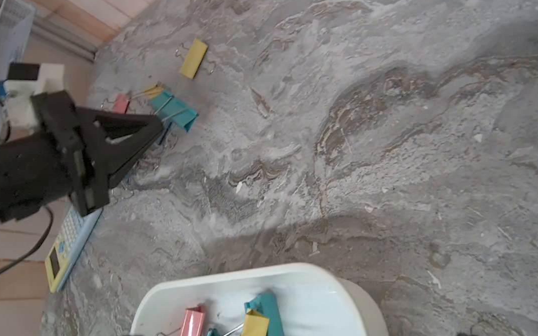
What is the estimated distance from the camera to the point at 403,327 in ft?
0.774

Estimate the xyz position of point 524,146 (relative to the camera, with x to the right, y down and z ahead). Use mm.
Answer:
(173, -13, 209)

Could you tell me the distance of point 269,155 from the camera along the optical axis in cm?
36.7

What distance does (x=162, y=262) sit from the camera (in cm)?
44.8

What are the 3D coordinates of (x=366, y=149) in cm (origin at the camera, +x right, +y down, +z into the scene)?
(8.7, -1.6, 28.9)

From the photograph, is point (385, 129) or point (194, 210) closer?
point (385, 129)

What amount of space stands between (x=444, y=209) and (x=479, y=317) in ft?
0.226

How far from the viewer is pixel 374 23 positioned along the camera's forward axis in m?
0.314

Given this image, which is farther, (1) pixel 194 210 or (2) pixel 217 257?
(1) pixel 194 210

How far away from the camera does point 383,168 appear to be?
275mm

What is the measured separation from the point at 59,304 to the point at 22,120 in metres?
0.418

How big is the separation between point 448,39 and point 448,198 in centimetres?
12.4

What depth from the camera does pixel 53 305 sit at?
627 millimetres

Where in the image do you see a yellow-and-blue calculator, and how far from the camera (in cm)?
[65,250], 61.2 cm

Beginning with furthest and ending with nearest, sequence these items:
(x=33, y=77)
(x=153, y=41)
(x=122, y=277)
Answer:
(x=153, y=41), (x=122, y=277), (x=33, y=77)

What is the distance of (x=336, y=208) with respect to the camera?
11.68 inches

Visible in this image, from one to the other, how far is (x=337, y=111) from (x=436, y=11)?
0.117m

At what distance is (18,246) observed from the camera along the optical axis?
72.8 cm

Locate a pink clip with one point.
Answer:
(122, 103)
